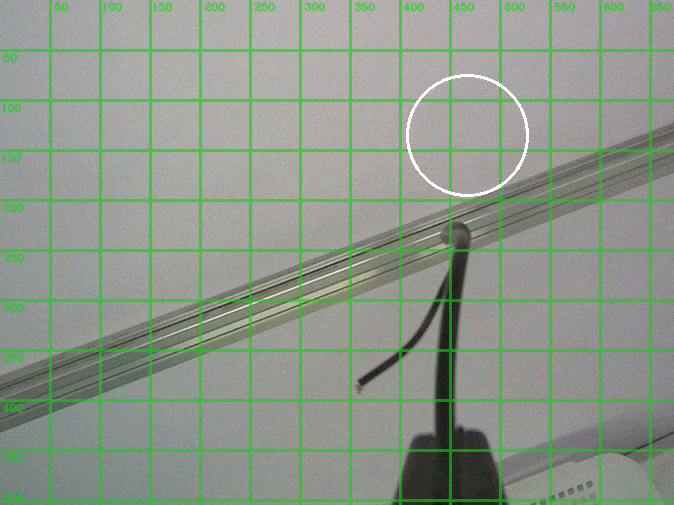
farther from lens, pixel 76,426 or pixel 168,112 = pixel 76,426
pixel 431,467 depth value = 0.085 m
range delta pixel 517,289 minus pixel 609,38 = 0.118 m
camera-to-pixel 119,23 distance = 0.365 m
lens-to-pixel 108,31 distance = 0.368 m
